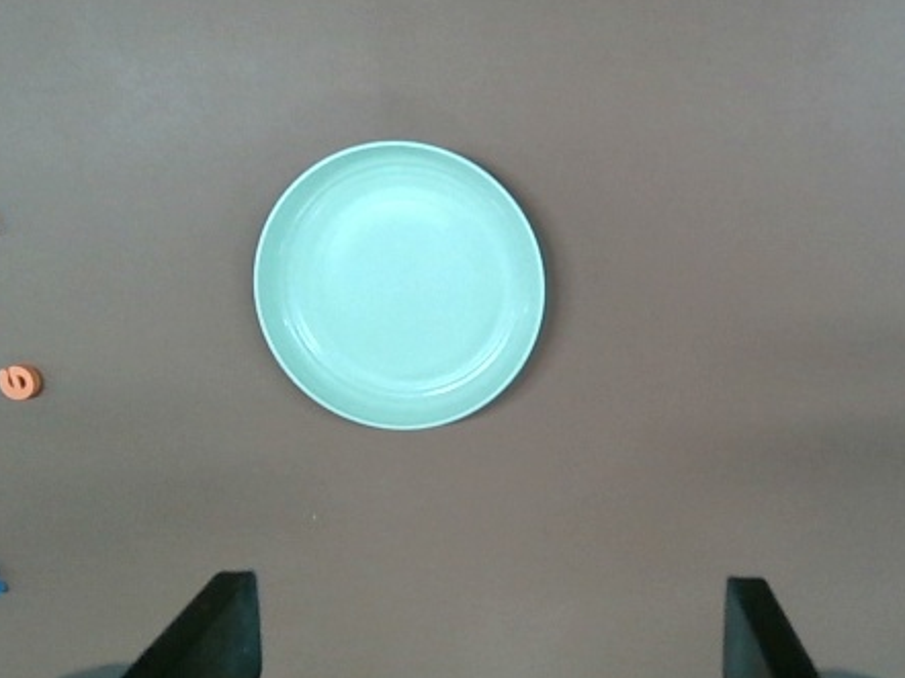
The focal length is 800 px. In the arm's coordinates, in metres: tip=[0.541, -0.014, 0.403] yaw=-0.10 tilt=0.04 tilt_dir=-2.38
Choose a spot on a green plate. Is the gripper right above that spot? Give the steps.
Green plate: at (400, 283)
Going straight down, the gripper lands at: (544, 313)
Offset right in the image: about -0.102 m
Offset up in the image: about 0.019 m
Image right, in the arm's axes = (cos(yaw), sin(yaw)) = (cos(-0.10), sin(-0.10)) = (0.995, -0.100)
Image up, in the arm's axes = (-sin(yaw), cos(yaw)) = (0.100, 0.995)
Move = offset right * image right + offset up * image up = -0.102 * (0.995, -0.100) + 0.019 * (0.100, 0.995) = (-0.100, 0.029) m
Target = tip + move = (0.541, -0.014) + (-0.100, 0.029) = (0.441, 0.015) m
Distance to move = sqrt((-0.100)^2 + 0.029^2) = 0.104 m
Lined up (within 0.02 m)? 0.104 >= 0.02, so no
